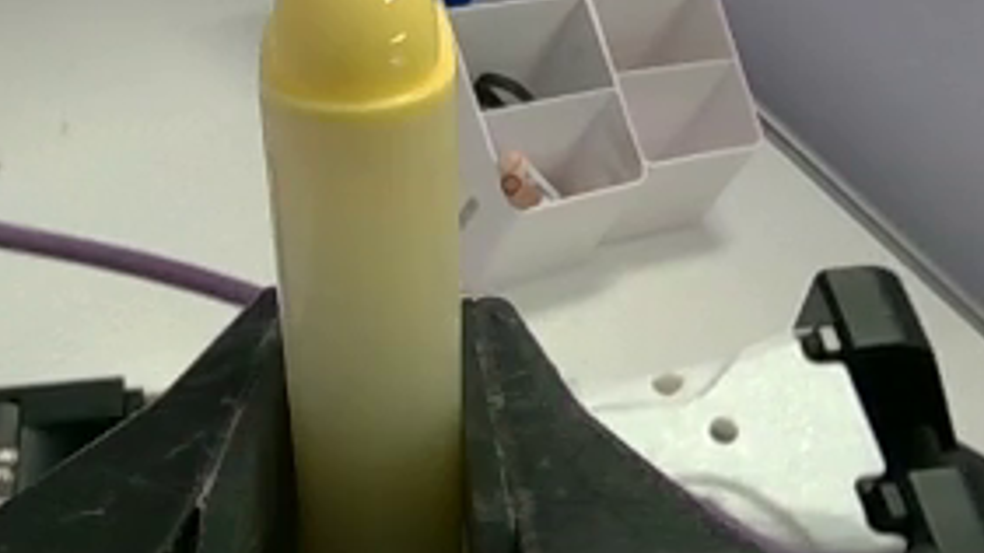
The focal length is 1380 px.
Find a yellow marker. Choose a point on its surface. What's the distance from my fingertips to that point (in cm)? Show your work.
Where the fingertips would meet: pixel (387, 320), depth ≈ 14.9 cm
Yellow marker: pixel (355, 12), depth ≈ 9.7 cm
Ahead = object depth − fingertip depth = 9.7 − 14.9 = -5.2 cm
Right of the fingertips ≈ 0.0 cm
Down from the fingertips ≈ -2.7 cm
Straight-line distance = √(ahead² + right² + down²) = √((-5.2)² + 0.0² + (-2.7)²) = 5.9 cm
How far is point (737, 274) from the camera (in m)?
0.813
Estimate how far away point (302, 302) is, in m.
0.106
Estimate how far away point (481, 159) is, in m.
0.673
